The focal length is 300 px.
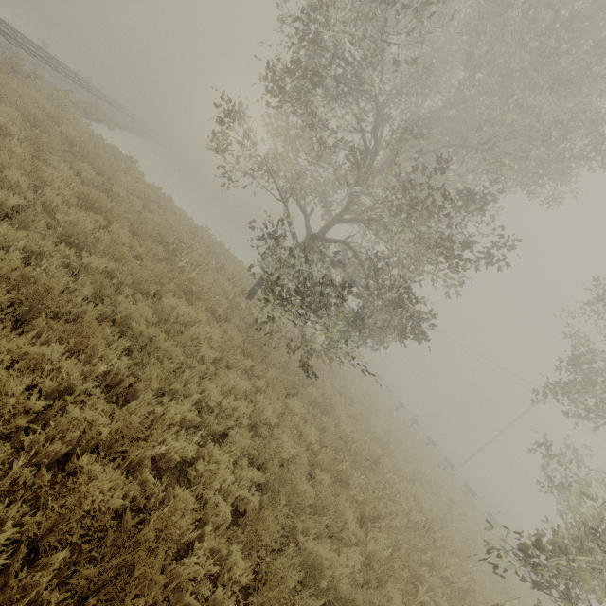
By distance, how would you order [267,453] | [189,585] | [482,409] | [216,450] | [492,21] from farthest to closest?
[482,409] > [492,21] > [267,453] > [216,450] > [189,585]

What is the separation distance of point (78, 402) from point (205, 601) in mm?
2454

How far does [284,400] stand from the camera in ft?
27.3

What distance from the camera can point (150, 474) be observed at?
10.9 feet

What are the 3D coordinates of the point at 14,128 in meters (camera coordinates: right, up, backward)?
(-6.49, 3.93, -6.82)

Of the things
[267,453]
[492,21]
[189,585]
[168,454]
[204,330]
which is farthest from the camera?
[492,21]

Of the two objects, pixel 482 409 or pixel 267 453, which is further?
pixel 482 409

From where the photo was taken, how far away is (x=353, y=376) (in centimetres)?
2148

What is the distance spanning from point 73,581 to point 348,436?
757cm

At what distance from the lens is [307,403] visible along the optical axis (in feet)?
31.2

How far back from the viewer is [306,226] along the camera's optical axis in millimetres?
12586

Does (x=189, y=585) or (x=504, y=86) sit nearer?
(x=189, y=585)

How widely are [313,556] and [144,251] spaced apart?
7.37 m

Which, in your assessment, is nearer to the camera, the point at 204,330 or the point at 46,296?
the point at 46,296

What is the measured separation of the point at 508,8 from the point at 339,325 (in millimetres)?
11559

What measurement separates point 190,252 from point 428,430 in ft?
114

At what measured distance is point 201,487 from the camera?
377cm

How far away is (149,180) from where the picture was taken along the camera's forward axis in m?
19.3

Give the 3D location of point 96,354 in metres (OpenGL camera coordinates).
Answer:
(-2.65, -0.66, -3.88)

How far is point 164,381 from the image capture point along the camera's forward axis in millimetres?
4973

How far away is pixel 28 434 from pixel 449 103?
14.8 m
